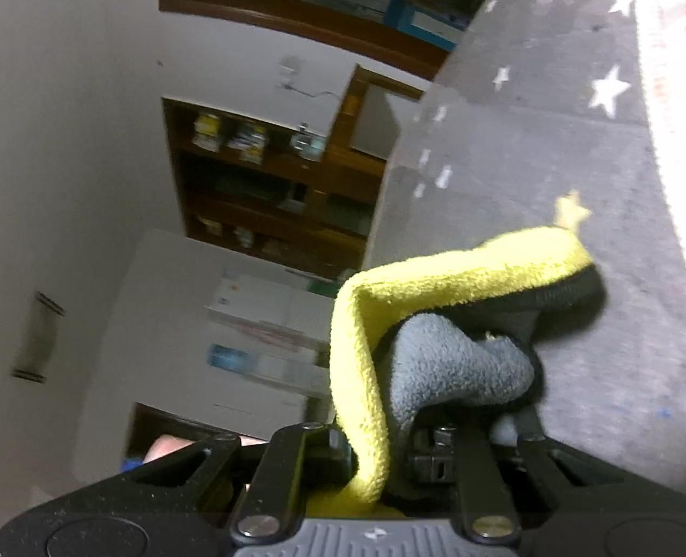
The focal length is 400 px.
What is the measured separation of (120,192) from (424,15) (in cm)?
323.1

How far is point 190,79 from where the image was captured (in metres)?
2.467

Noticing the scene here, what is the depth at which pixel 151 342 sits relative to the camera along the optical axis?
4.035m

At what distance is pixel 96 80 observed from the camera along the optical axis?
2.367 meters

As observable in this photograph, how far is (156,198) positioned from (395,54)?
9.746 feet

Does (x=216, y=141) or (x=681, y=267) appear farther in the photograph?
(x=216, y=141)

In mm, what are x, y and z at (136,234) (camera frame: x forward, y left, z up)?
(4135, 2377, 543)

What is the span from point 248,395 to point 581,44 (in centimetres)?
439.9

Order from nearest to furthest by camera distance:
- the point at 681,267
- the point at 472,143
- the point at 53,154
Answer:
the point at 681,267
the point at 472,143
the point at 53,154

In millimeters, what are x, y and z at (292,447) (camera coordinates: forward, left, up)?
(84, 12, -38)

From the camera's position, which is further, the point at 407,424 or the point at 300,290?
the point at 300,290

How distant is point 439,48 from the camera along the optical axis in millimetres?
2126

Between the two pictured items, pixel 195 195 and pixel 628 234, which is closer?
pixel 628 234

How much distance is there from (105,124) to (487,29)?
3.550 meters

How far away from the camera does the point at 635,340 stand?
0.070 m

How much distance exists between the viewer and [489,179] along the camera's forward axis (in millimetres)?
174

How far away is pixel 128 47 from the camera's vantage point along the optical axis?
220.9 cm

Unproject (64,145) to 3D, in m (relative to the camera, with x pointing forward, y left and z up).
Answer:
(2.406, 2.156, 1.068)

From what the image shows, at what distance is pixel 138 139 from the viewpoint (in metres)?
3.089

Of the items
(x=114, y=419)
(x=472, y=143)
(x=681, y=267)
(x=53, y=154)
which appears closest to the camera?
(x=681, y=267)

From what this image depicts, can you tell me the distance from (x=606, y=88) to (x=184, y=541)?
16.0cm

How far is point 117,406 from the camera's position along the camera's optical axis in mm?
3694

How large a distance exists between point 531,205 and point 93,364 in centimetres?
466.8
